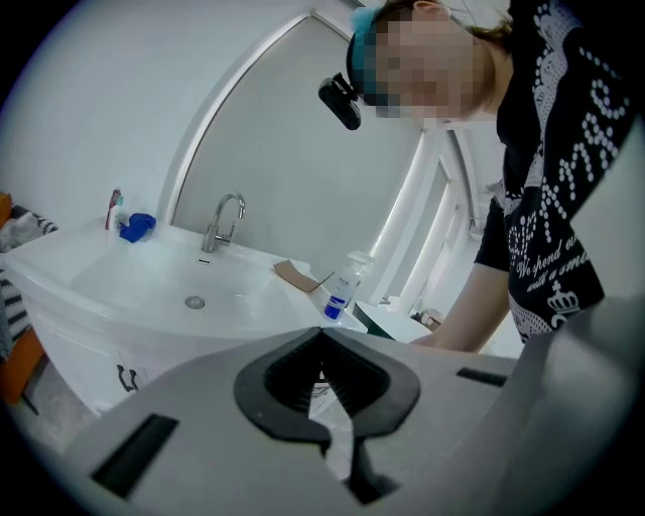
**Question:** What's the distance to pixel (370,247) from the camera position (m)? Just the number.
**Answer:** 1.46

**Question:** What's the distance to the tap at (210,239) from the camera position (m)? Just the number.
**Answer:** 0.52

**Question:** What's the distance to pixel (416,289) from the camera position (m)? Just the number.
**Answer:** 2.07

**Question:** What's the distance to pixel (386,167) from the camera position (m)? Just the number.
**Answer:** 1.19

**Question:** What's the distance to pixel (428,269) from the camera position (m)? Just the number.
**Answer:** 2.01

**Question:** What's the distance to pixel (376,263) from the camera position (m)? Just the number.
**Answer:** 1.47

